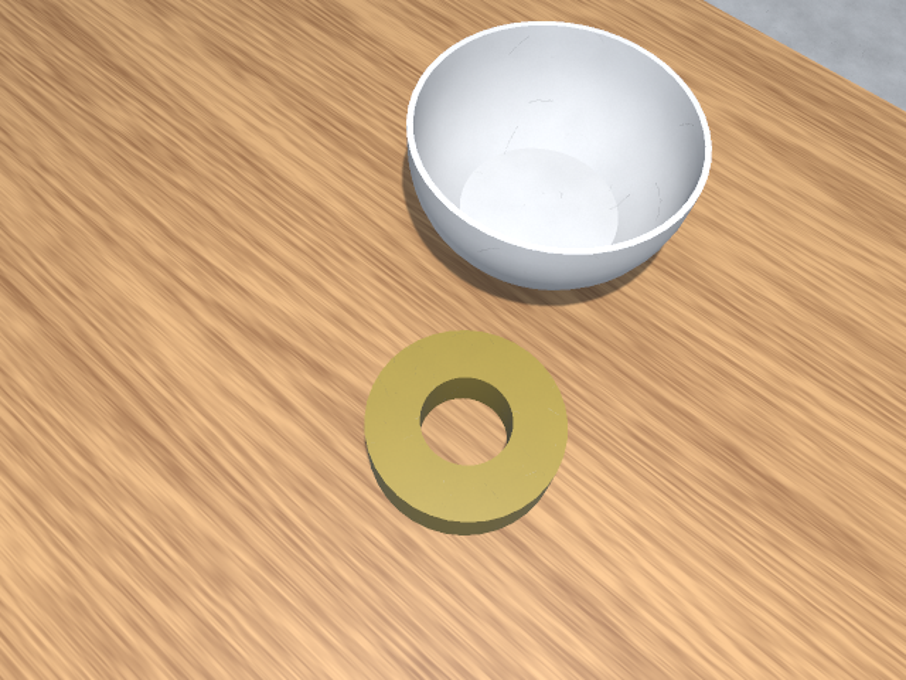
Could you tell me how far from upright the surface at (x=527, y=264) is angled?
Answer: 3 deg
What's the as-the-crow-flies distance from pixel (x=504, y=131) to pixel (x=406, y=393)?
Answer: 13.6 cm
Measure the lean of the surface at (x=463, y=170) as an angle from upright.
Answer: 47 deg
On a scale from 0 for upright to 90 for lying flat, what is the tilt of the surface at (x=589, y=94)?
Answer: 20 deg
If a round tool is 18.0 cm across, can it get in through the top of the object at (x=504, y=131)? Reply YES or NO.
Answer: NO
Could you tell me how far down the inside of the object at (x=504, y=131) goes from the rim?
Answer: 4.9 cm
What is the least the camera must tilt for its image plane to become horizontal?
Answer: 27 deg
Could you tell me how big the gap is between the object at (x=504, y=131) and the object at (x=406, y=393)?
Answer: 2.1 cm
